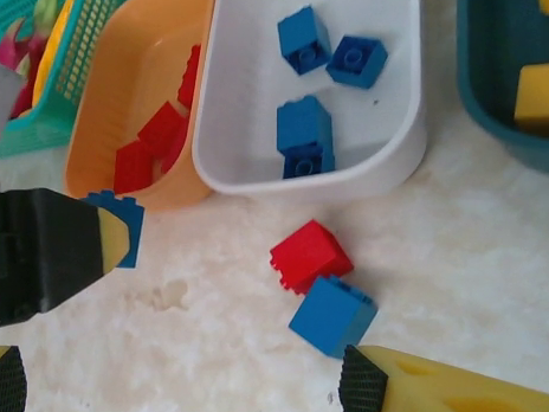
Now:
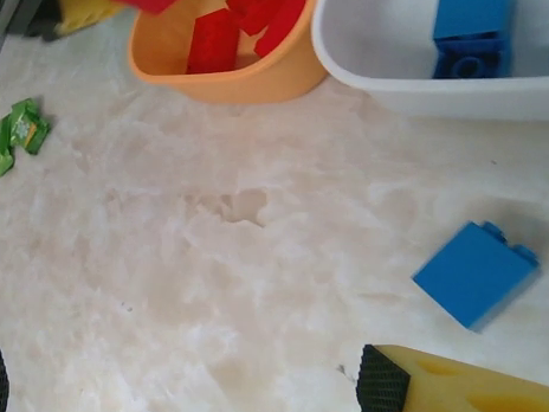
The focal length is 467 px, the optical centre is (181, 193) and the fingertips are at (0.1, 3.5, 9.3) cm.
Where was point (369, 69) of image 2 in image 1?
[243, 175]
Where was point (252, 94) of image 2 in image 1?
[166, 203]
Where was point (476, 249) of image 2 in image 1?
[328, 297]
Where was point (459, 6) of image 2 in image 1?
[291, 126]
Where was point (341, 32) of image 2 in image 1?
[214, 152]
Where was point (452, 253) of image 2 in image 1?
[312, 303]
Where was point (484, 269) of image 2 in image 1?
[334, 310]
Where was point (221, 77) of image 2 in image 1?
[140, 193]
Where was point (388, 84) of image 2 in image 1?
[255, 186]
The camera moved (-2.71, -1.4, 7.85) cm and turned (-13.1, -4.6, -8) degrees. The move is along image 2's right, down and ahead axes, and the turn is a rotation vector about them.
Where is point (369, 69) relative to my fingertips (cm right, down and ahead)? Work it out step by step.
In image 1: (243, 175)
Lens distortion: small
Corrected for the turn = (243, 175) rotated by (13.1, 4.6, 8) degrees = (294, 77)
Shift in x = 294 - 369 = -75 px
Pixels from centre = 294 - 181 = 113 px
Depth = (focal length * move right - pixels from centre * move ahead) / shift = (467 * (-2.71) - 113 * 7.85) / (-75) = (-1265.57 - 887.05) / (-75) = -2152.62 / (-75) = 28.7 cm
Right of the camera = (x - centre x) * depth / focal length = (369 - 181) * 28.7 / 467 = 11.6 cm
Down from the camera = (y - centre y) * depth / focal length = (69 - 193) * 28.7 / 467 = -7.6 cm
Offset = (right, down, depth) - fingertips = (11.6, -7.6, 28.7) - (0.1, 3.5, 9.3) = (11.5, -11.1, 19.4) cm
Between the fingers? no
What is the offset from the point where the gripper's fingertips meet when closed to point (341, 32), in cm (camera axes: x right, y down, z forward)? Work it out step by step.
In image 1: (214, 152)
Lens distortion: small
Corrected for the turn = (214, 152) rotated by (13.1, 4.6, 8) degrees = (268, 48)
Shift in x = 268 - 341 = -73 px
Pixels from centre = 268 - 181 = 87 px
Depth = (focal length * move right - pixels from centre * move ahead) / shift = (467 * (-2.71) - 87 * 7.85) / (-73) = (-1265.57 - 682.95) / (-73) = -1948.52 / (-73) = 26.7 cm
Right of the camera = (x - centre x) * depth / focal length = (341 - 181) * 26.7 / 467 = 9.1 cm
Down from the camera = (y - centre y) * depth / focal length = (32 - 193) * 26.7 / 467 = -9.2 cm
Offset = (right, down, depth) - fingertips = (9.1, -9.2, 26.7) - (0.1, 3.5, 9.3) = (9.0, -12.7, 17.4) cm
Between the fingers? no
